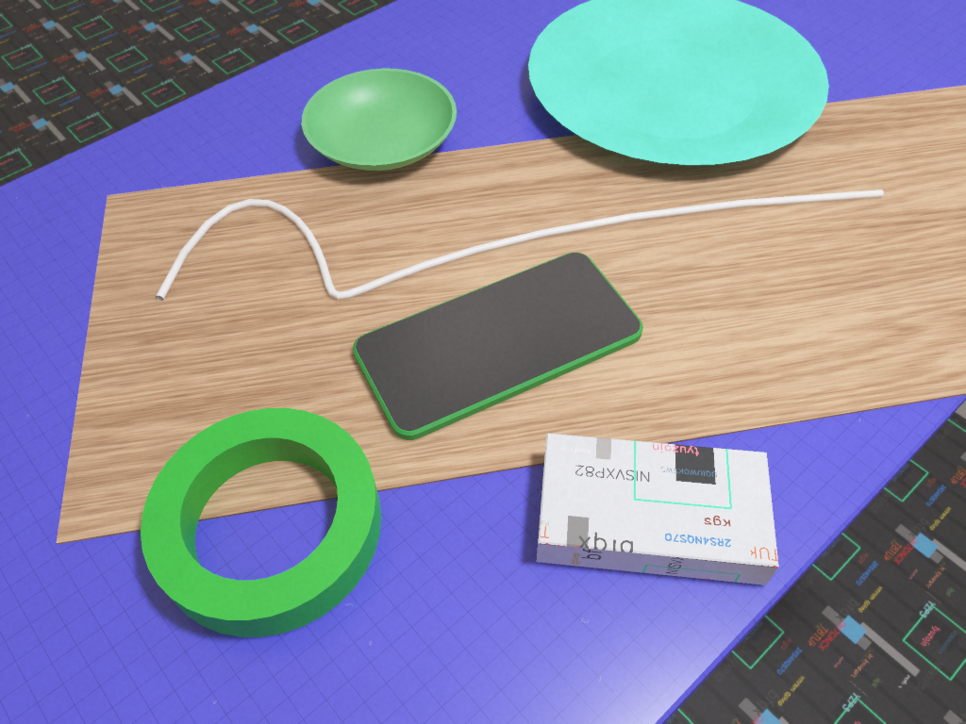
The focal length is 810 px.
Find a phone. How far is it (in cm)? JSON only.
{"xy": [493, 343], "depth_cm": 46.9}
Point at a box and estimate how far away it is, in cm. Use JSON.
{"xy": [657, 509], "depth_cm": 38.8}
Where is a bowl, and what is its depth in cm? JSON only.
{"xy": [379, 119], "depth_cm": 60.1}
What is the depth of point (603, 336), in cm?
47.1
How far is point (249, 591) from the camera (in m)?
0.37
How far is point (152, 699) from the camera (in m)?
0.36
